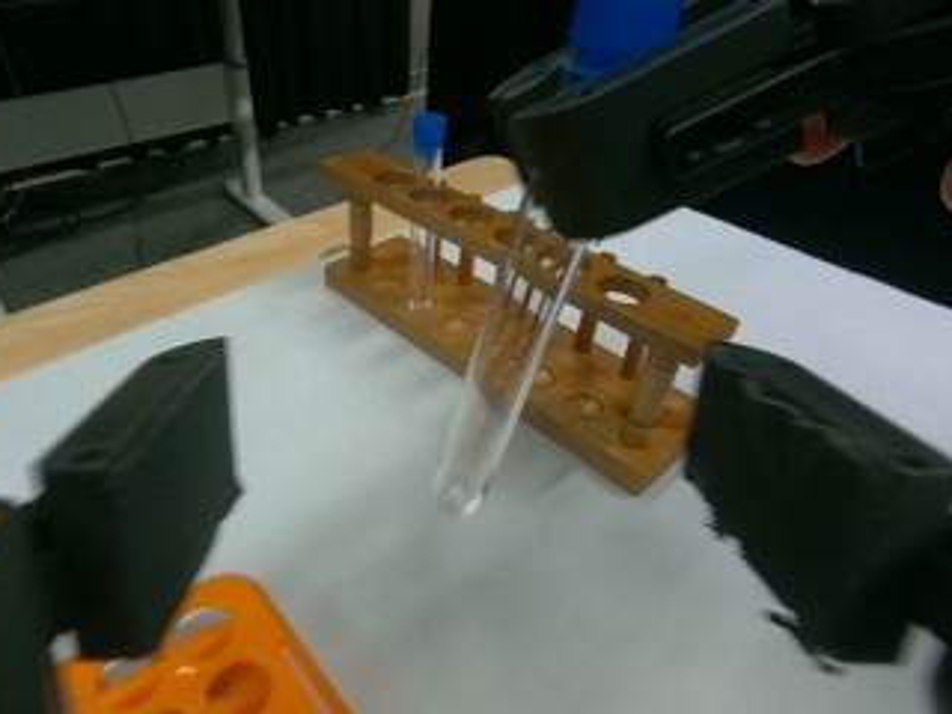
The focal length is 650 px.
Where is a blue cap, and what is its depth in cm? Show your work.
Location: (617, 28)
Edge pixels: (569, 40), (664, 40)
Size in the image = 664 - 569 = 95 px
True size: about 1.5 cm
Depth = focal length * true size / size in the image = 650 * 1.5 / 95 = 10.3 cm
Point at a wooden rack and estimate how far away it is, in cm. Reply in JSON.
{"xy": [605, 406], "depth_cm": 32.5}
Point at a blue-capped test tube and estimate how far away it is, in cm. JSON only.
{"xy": [429, 123], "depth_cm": 32.4}
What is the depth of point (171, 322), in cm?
39.6
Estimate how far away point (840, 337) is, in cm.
40.1
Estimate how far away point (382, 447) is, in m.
0.320
